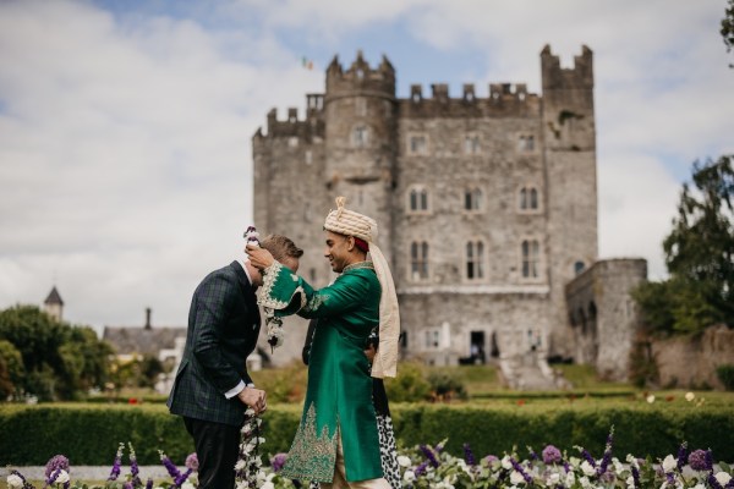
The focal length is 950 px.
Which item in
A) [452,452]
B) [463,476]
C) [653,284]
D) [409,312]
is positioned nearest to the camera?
[463,476]

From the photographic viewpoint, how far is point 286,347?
4681 centimetres

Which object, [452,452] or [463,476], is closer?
[463,476]

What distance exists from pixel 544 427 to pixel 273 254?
9418mm

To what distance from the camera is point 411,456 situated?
36.1 ft

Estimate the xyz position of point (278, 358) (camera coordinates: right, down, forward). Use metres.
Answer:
(-4.42, 5.69, 47.12)

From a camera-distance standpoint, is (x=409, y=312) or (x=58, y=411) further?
(x=409, y=312)

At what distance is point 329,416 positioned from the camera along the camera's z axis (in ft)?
20.6

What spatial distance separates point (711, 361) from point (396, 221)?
1954 cm

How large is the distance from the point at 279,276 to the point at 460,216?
41049mm

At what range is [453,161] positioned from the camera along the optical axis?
47062mm

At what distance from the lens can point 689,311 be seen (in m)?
32.9

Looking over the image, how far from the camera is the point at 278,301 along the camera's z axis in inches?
234

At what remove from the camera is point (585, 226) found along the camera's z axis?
4594cm

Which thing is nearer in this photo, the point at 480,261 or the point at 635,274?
the point at 635,274

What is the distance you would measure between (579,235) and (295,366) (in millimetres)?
25359

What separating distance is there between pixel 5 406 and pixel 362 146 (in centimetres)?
3123

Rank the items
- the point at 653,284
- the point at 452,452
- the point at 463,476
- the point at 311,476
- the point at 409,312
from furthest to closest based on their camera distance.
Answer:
the point at 409,312
the point at 653,284
the point at 452,452
the point at 463,476
the point at 311,476

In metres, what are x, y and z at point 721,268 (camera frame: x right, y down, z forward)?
(13.49, 0.91, 36.06)

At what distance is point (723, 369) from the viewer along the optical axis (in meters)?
28.0

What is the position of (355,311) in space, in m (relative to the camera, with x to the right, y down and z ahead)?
(-0.08, 0.46, 6.46)

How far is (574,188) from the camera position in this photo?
46188 millimetres

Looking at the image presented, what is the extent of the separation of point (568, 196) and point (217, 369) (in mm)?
41323
